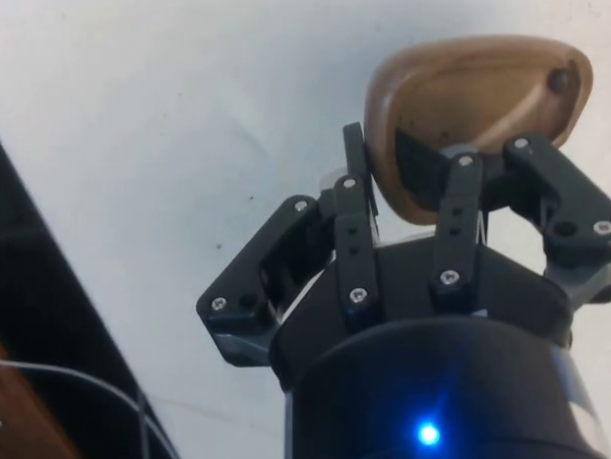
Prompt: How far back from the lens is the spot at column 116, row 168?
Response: Roughly 46.4 centimeters.

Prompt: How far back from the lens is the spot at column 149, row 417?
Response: Roughly 70.7 centimeters.

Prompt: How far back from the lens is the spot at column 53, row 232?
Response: Roughly 52.8 centimeters.

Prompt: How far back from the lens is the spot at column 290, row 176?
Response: Roughly 43.6 centimeters.

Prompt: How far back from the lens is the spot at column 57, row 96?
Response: Roughly 43.1 centimeters.

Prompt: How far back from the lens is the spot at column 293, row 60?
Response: Roughly 37.7 centimeters.

